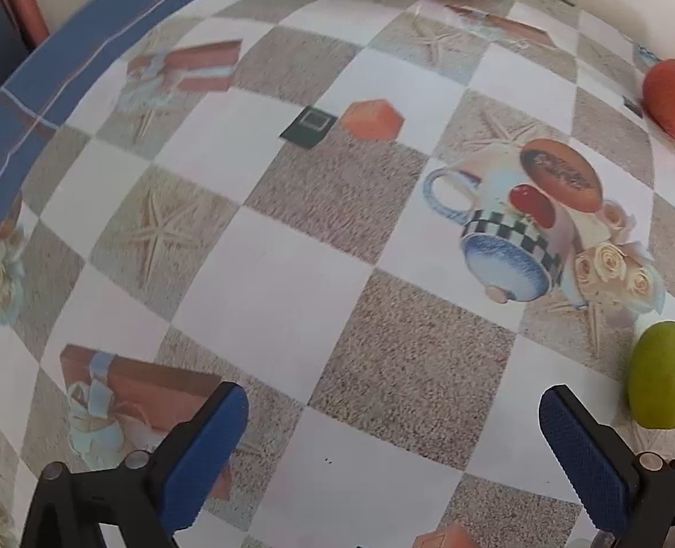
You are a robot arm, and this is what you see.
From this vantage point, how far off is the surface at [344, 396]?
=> 12.7 cm
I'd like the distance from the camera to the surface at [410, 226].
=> 14.8 cm
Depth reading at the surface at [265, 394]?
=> 12.8 cm
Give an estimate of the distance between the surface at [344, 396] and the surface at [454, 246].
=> 7.7 cm
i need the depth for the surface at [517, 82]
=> 17.5 cm
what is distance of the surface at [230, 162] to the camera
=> 16.2 cm
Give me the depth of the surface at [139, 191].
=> 16.0 cm
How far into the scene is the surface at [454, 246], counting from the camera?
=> 14.5 cm
